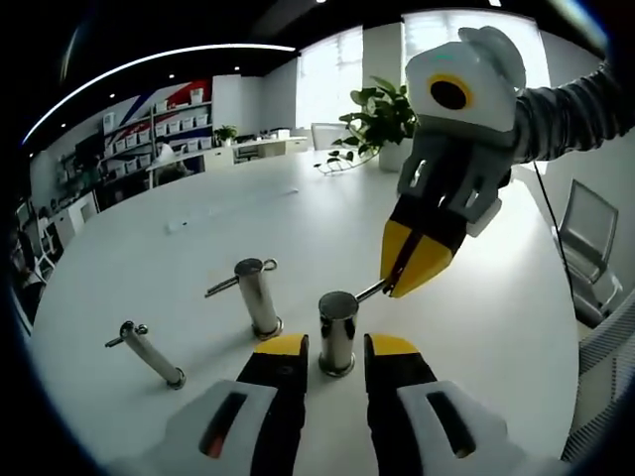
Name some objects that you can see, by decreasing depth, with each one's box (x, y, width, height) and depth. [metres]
- white storage bin: [195, 114, 13, 13]; 3.470 m
- white storage bin: [182, 117, 11, 13]; 3.296 m
- white storage bin: [190, 88, 13, 16]; 3.123 m
- green potted plant: [214, 125, 23, 22]; 2.498 m
- gray mesh chair: [312, 123, 37, 28]; 1.487 m
- green potted plant: [333, 76, 85, 96]; 0.580 m

